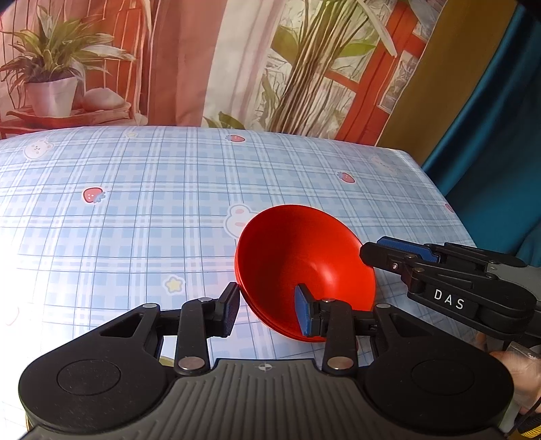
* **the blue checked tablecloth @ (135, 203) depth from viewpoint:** 0.255 m
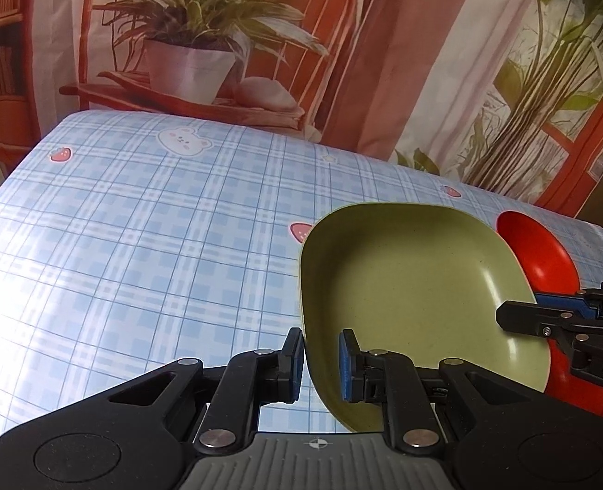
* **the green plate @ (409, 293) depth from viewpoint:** 0.203 m
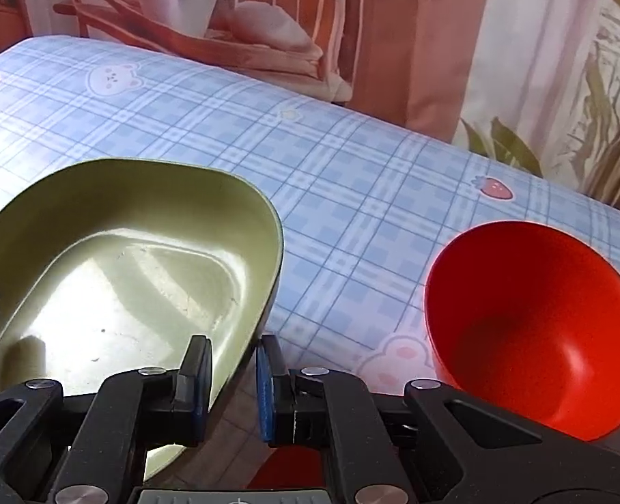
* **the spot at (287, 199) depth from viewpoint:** 0.327 m
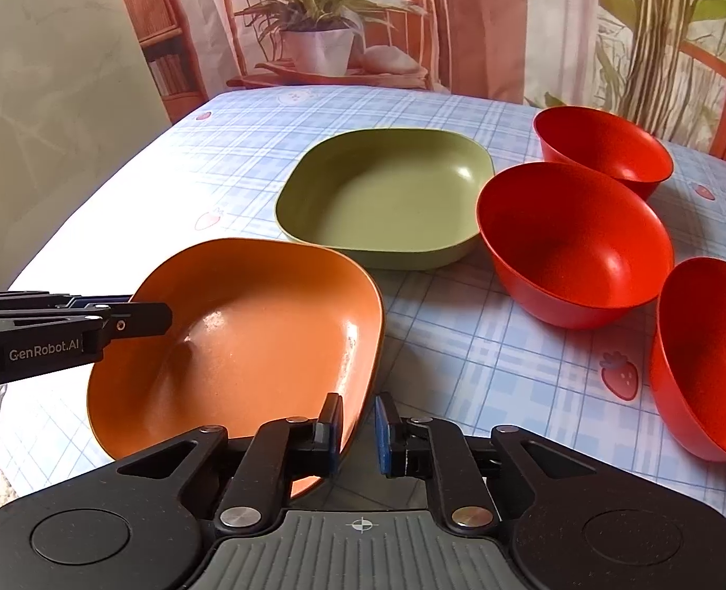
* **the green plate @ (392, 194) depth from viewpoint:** 0.307 m
